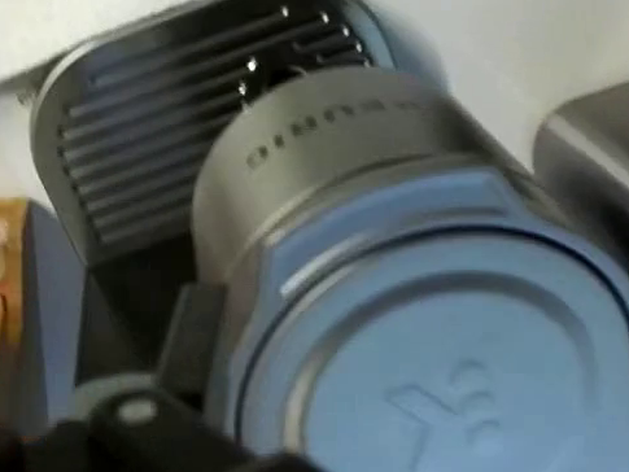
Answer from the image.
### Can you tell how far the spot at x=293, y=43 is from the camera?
The spot at x=293, y=43 has a depth from the camera of 500 millimetres.

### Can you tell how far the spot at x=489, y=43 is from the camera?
The spot at x=489, y=43 has a depth from the camera of 565 millimetres.

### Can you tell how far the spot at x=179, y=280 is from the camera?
The spot at x=179, y=280 has a depth from the camera of 513 millimetres.

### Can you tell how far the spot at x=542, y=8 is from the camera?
The spot at x=542, y=8 has a depth from the camera of 562 millimetres.

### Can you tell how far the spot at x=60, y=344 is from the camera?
The spot at x=60, y=344 has a depth from the camera of 574 millimetres.

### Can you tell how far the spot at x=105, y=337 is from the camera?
The spot at x=105, y=337 has a depth from the camera of 492 millimetres.

